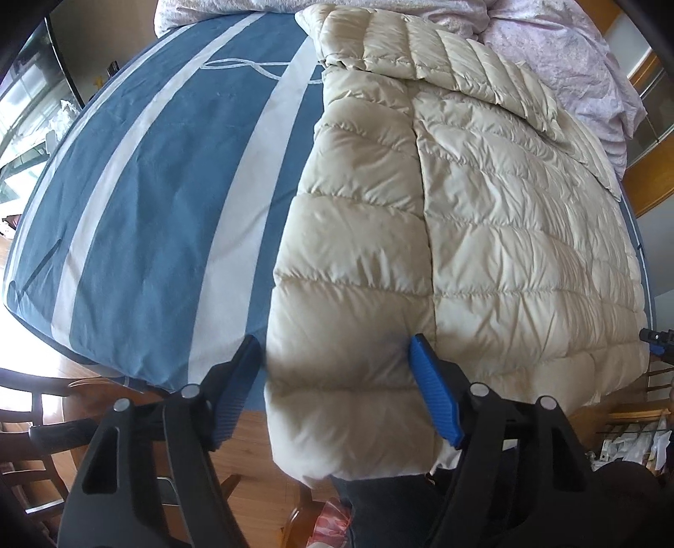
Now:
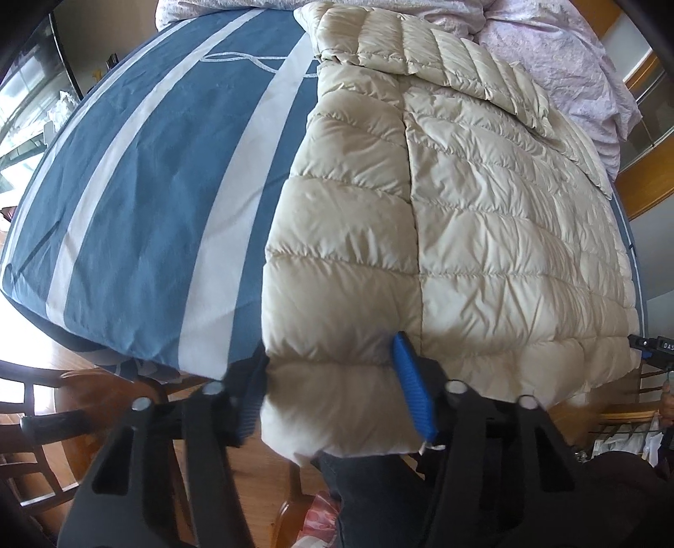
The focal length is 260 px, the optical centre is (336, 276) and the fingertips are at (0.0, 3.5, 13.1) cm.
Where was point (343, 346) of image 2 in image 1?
[354, 373]
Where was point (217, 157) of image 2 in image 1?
[220, 172]
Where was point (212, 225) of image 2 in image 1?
[217, 247]
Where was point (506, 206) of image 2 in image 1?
[521, 218]
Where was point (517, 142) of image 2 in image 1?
[528, 148]
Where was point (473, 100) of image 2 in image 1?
[483, 104]
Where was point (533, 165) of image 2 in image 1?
[546, 172]
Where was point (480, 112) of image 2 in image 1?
[490, 117]
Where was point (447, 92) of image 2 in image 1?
[456, 97]
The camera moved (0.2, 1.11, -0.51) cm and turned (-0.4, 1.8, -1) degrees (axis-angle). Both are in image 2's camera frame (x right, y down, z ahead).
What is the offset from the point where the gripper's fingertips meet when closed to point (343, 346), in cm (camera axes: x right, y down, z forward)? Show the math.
Same point in image 1: (354, 373)
Lens distortion: too large to triangulate
Depth by eye ≈ 10.3 cm
Right of the camera = (x - centre x) * depth / focal length = (343 - 336) * 10.3 / 260 = 0.3 cm
Down from the camera = (y - centre y) * depth / focal length = (346 - 276) * 10.3 / 260 = 2.8 cm
Offset = (right, down, depth) - fingertips = (0.3, 2.8, 10.3) - (0.0, 3.5, 13.1) = (0.3, -0.7, -2.8) cm
Between the fingers? maybe
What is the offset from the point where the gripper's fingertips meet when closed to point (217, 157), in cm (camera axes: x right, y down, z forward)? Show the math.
Same point in image 1: (220, 172)
Lens distortion: too large to triangulate
Depth by eye ≈ 15.5 cm
Right of the camera ≈ -8.4 cm
Down from the camera ≈ -8.4 cm
Offset = (right, down, depth) - fingertips = (-8.4, -8.4, 15.5) - (0.0, 3.5, 13.1) = (-8.4, -11.9, 2.4) cm
Between the fingers? no
